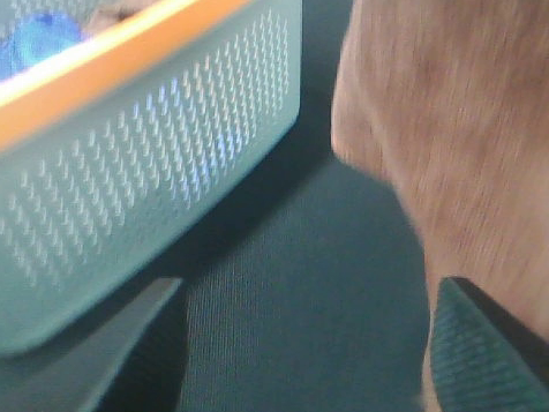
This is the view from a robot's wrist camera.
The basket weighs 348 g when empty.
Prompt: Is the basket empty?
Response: No, there are things inside it.

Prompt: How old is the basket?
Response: The photo can't show how old the basket is.

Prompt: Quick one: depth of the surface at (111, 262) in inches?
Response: 15.9

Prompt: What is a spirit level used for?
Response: It is used to check whether a surface is perfectly horizontal or vertical.

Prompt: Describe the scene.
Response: A pale grey-green basket with an orange rim stands on a dark surface at the left, with something blue and something brownish inside. A large, blurry, soft-looking brown object fills much of the right side. Dark gripper fingers show at the bottom edge.

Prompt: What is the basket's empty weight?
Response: 348 g

